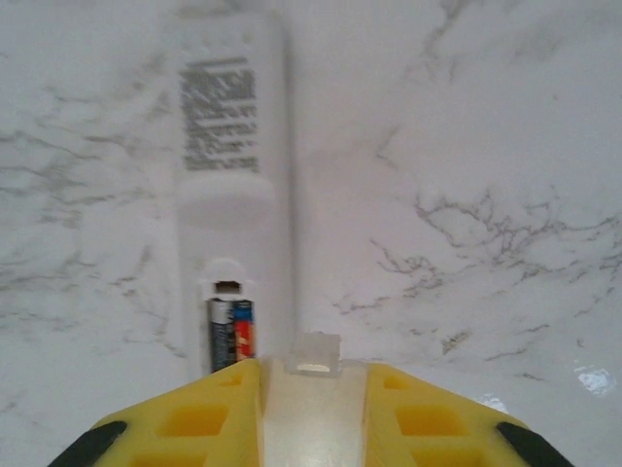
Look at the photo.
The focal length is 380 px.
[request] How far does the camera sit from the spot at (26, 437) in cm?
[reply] 21.2 cm.
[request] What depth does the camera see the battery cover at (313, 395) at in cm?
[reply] 10.0 cm.
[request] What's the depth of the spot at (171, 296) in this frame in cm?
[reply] 18.6 cm.
